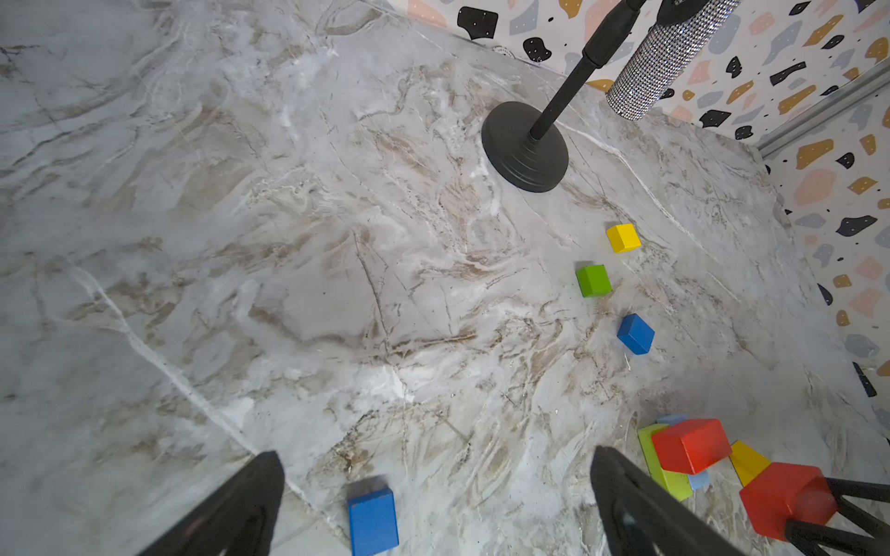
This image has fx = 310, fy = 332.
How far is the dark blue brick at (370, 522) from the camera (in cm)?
19.4
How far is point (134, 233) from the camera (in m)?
0.220
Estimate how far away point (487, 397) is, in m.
0.272
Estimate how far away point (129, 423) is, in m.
0.189
